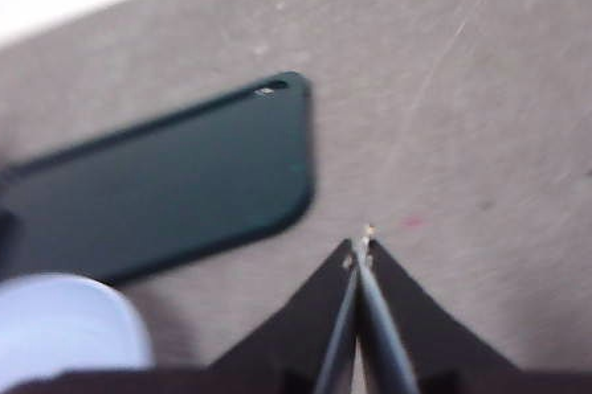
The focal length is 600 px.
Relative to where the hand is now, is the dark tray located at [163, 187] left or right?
left

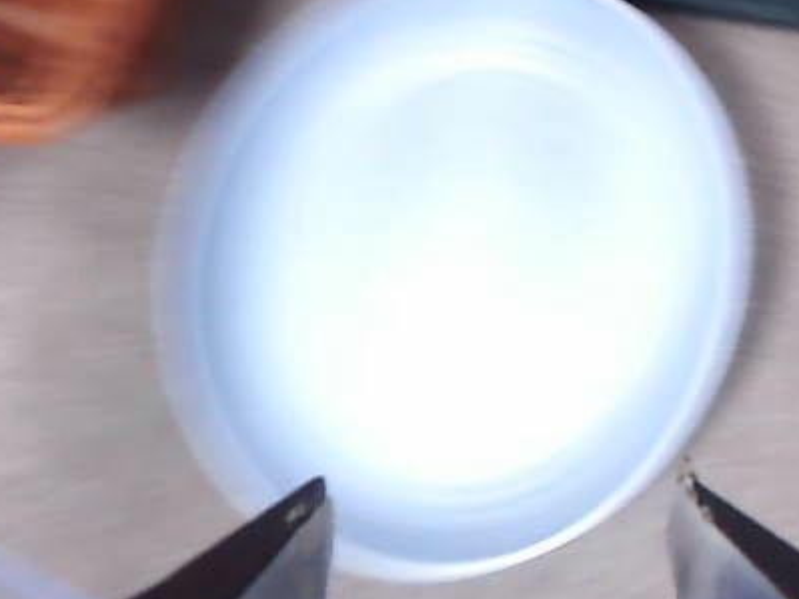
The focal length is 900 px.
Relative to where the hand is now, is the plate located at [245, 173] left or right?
left

